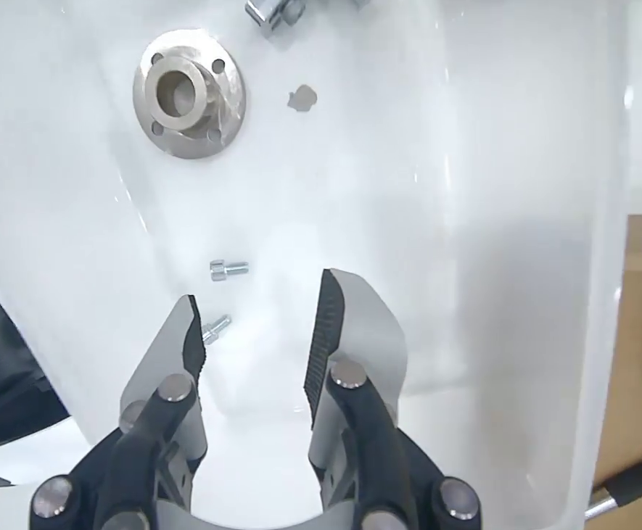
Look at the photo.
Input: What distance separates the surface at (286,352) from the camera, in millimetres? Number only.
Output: 232
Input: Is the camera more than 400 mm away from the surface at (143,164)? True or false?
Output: False.
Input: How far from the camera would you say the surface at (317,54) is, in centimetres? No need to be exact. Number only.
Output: 17
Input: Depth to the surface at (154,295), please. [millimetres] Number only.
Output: 215
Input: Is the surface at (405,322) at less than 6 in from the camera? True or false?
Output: False.
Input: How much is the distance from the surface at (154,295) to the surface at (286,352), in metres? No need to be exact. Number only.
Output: 0.10
